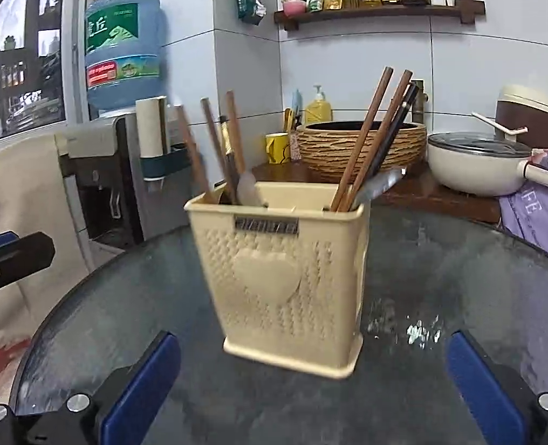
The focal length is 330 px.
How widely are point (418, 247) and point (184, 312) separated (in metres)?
0.362

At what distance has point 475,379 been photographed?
0.082 metres

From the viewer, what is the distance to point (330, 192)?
27.9cm

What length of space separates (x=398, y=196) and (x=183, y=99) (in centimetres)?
74.6

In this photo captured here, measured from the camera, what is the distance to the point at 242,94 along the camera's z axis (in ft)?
3.507

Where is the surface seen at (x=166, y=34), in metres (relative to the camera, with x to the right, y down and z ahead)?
(-0.385, -0.645, 0.971)

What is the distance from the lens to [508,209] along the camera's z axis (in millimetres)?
613

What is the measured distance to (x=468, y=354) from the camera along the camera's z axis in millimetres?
89

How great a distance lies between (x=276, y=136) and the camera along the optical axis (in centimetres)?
116.2

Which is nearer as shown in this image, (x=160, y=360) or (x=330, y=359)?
(x=160, y=360)

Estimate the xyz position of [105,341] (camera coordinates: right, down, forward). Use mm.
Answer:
(-204, 137, 342)

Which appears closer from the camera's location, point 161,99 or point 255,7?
point 161,99

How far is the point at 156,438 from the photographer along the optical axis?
0.722ft

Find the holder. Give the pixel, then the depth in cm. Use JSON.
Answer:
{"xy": [282, 282], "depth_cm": 24.9}

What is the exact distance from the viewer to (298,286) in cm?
24.5

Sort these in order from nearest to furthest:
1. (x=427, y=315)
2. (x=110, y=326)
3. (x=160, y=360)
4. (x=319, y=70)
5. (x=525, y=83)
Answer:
1. (x=160, y=360)
2. (x=427, y=315)
3. (x=110, y=326)
4. (x=525, y=83)
5. (x=319, y=70)

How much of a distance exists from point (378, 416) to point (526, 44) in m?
1.198

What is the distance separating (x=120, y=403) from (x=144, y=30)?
1079 mm
